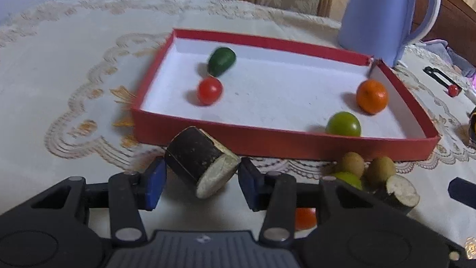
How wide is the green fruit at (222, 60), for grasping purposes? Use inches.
That'd be about 1.0in.
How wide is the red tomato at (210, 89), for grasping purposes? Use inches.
That'd be about 1.1in.
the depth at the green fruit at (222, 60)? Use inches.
It's roughly 11.3in from the lens.
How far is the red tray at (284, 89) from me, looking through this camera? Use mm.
Looks like 291mm.
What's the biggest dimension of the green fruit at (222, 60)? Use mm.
Looks like 39mm.
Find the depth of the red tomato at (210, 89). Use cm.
Around 24.3cm.
